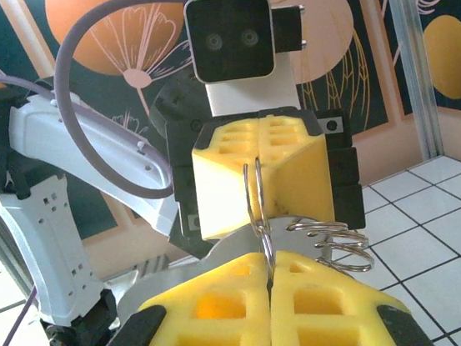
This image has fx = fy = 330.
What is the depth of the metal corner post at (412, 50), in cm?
70.1
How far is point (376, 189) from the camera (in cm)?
75.4
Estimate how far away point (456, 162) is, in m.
0.741
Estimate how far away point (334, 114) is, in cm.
18.5
